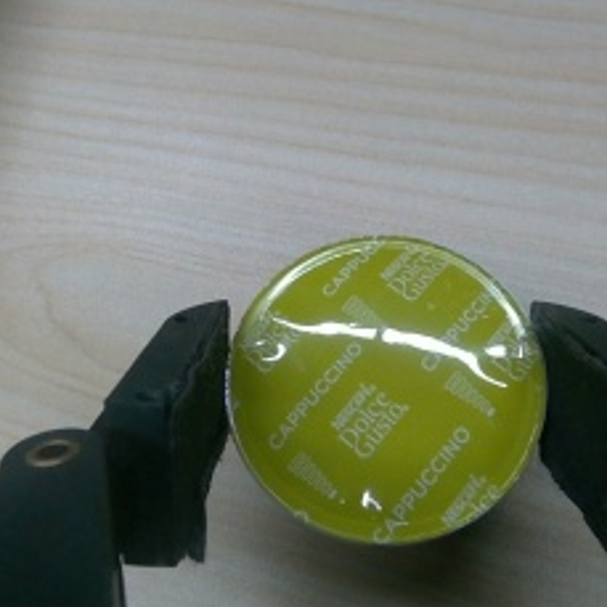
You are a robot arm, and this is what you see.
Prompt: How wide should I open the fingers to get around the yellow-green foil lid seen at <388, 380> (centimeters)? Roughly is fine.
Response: 4

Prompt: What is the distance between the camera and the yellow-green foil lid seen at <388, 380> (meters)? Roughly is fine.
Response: 0.08

